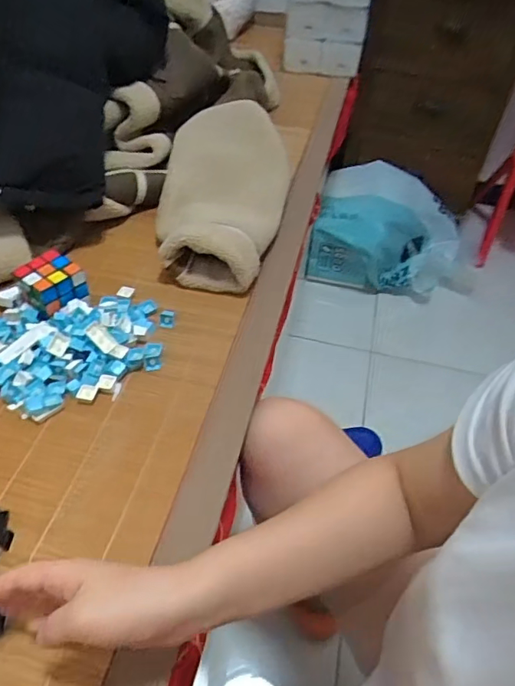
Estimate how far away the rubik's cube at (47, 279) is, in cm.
62.1
